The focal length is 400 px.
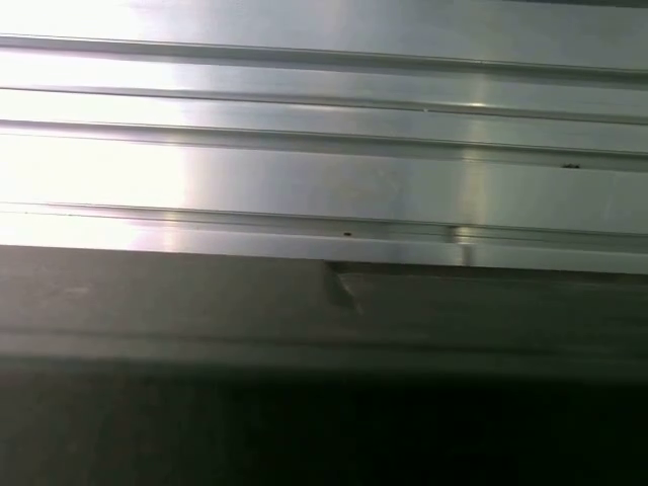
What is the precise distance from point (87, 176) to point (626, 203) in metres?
0.282

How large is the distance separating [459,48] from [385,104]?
1.70 inches

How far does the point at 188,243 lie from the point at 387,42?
0.463 feet

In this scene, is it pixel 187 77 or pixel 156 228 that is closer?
pixel 187 77

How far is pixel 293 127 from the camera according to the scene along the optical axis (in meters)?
0.198

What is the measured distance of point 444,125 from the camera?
19.9 centimetres

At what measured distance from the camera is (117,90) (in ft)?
0.631

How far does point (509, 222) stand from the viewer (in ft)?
0.703

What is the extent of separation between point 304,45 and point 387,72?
0.136 ft

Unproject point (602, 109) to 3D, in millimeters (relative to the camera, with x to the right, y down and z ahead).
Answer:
(138, -68, 196)

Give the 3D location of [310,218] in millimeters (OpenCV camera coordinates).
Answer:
(-6, -15, 212)

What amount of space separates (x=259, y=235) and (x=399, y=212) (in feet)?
0.245

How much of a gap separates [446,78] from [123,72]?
15.5cm

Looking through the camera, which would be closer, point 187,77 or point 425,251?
point 187,77

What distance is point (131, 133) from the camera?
0.200 meters

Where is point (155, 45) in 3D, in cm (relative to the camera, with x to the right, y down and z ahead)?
(-7.9, -9.6, 18.9)

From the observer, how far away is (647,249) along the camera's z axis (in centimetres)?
21.5

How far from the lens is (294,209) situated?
21.1 cm

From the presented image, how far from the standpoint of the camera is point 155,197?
207 millimetres

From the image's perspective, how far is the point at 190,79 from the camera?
7.52 inches

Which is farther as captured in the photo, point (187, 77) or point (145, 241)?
point (145, 241)
